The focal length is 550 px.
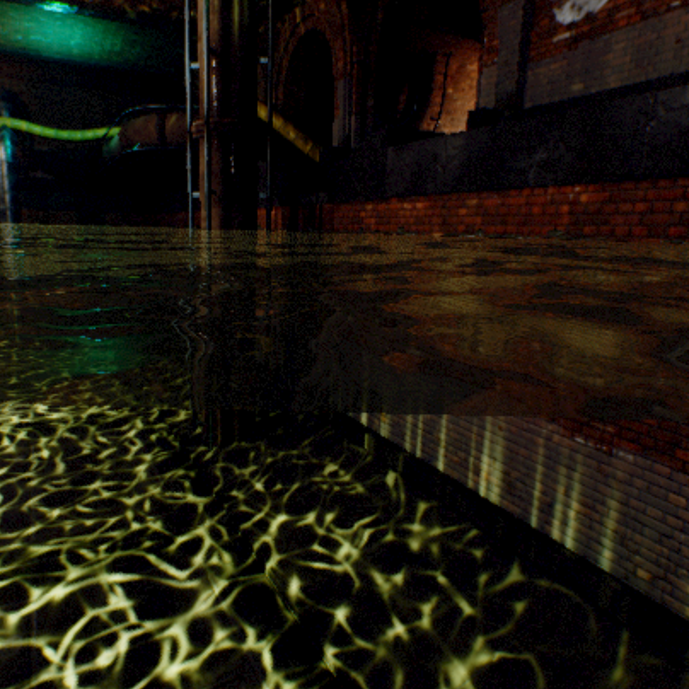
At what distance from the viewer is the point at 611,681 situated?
4.62m

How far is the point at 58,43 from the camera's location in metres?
16.9

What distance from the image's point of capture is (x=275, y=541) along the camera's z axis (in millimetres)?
6936

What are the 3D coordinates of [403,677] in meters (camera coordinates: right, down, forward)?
(0.50, 2.96, 4.94)

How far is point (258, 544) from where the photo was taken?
6.86 m

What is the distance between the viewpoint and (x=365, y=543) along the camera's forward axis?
264 inches

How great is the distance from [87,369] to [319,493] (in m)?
10.2

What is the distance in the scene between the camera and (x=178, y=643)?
552 centimetres

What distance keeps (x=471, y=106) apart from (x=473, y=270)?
15.9m

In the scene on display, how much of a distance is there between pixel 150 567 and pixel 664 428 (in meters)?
5.69

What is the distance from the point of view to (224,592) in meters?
6.15

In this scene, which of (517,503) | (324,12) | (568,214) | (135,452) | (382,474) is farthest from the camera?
(324,12)

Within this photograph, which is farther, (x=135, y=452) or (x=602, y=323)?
(x=135, y=452)

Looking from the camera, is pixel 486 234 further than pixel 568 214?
Yes

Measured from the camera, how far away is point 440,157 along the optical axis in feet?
22.3

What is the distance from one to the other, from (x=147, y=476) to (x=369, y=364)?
4158 mm

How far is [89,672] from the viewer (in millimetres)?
5096

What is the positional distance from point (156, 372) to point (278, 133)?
727 centimetres

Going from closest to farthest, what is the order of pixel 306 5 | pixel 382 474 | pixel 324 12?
pixel 382 474 < pixel 324 12 < pixel 306 5

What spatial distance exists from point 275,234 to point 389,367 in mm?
4749

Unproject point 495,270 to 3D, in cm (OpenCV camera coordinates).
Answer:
(167, -84, 625)

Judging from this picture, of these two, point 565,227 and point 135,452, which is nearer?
point 565,227

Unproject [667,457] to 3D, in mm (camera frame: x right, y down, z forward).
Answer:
(2678, 943, 4778)
